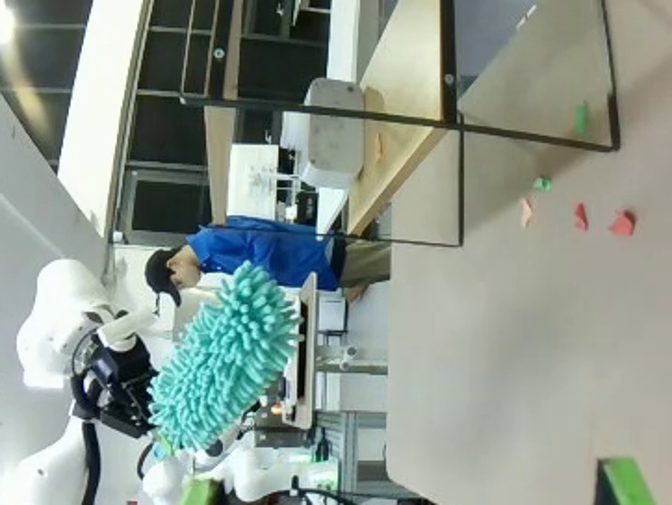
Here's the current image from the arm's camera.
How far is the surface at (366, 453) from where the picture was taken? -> 2.57 m.
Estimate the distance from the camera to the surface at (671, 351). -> 0.43 m.
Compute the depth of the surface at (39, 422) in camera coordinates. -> 3.98 m.
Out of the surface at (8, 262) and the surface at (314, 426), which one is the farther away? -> The surface at (8, 262).
